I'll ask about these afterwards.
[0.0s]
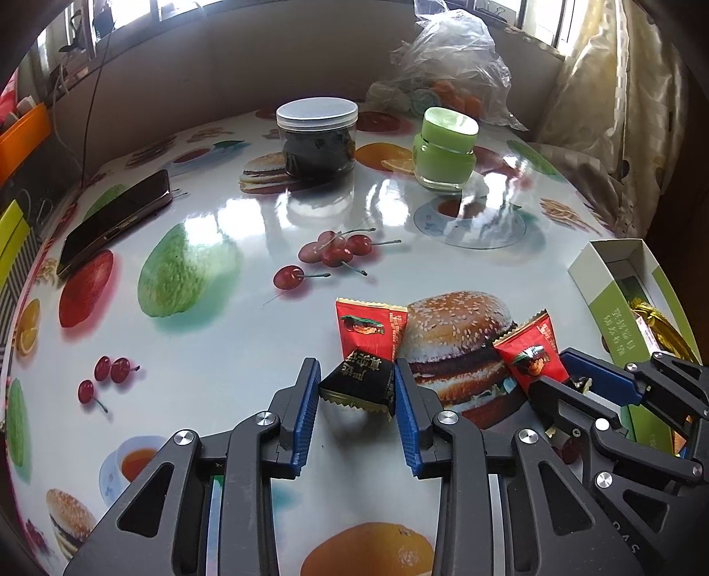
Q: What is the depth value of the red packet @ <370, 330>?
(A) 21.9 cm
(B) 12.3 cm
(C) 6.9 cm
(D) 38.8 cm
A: (B)
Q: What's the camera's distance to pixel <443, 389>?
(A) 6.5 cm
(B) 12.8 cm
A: (B)
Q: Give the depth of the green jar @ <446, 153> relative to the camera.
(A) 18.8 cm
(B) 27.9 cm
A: (A)
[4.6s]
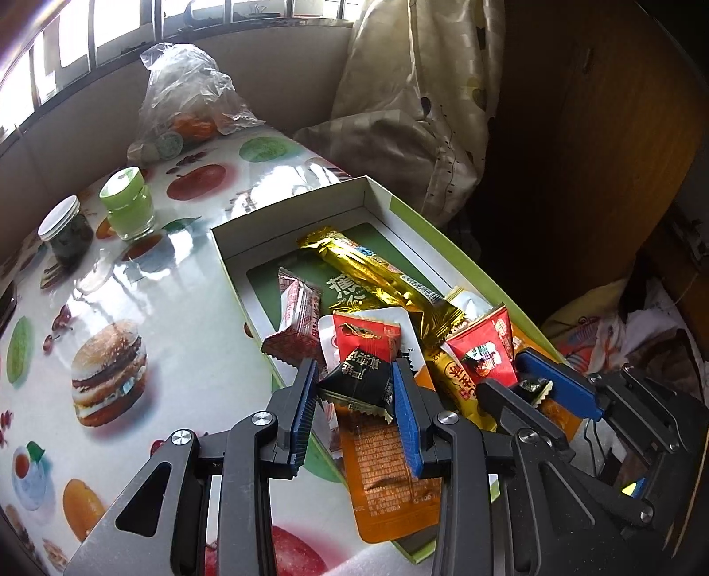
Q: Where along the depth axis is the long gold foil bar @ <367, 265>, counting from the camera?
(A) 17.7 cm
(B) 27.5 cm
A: (A)
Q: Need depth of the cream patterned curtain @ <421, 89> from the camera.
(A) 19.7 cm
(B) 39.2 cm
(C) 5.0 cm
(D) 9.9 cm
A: (B)
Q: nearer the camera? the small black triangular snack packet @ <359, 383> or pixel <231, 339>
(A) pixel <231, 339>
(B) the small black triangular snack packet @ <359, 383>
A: (B)
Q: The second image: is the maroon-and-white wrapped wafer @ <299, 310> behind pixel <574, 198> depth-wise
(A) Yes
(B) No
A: (B)
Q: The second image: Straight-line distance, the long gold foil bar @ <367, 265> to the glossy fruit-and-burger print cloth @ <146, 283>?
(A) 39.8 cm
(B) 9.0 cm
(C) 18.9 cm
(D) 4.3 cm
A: (C)
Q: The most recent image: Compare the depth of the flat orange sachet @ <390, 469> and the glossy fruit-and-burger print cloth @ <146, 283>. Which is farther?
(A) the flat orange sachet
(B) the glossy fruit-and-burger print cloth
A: (B)
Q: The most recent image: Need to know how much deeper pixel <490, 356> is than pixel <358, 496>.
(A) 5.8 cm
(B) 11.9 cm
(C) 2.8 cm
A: (C)
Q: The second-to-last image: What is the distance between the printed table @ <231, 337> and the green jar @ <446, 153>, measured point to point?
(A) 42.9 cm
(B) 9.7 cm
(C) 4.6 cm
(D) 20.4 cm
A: (D)
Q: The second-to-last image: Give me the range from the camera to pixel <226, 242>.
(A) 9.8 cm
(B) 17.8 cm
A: (B)
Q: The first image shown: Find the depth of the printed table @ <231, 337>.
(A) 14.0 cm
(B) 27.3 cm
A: (A)
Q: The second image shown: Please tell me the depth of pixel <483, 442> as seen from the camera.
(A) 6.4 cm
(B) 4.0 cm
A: (A)
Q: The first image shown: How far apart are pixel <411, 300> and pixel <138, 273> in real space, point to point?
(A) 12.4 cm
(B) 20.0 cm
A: (B)
